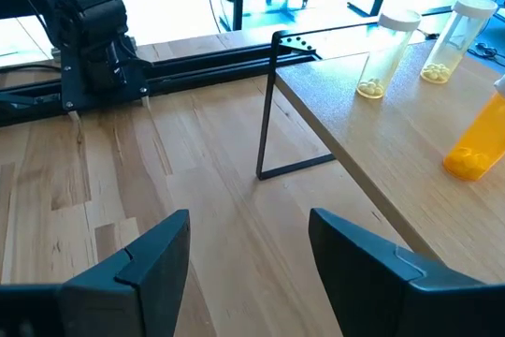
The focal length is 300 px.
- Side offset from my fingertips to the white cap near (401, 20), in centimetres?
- 11 cm right
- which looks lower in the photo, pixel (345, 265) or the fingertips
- pixel (345, 265)
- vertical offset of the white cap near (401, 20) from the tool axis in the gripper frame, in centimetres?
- 8 cm up
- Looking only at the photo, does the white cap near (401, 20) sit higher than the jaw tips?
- yes
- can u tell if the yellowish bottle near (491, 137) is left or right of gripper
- right
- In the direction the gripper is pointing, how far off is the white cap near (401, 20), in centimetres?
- 13 cm
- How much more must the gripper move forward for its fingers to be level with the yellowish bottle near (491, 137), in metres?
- 0.07 m
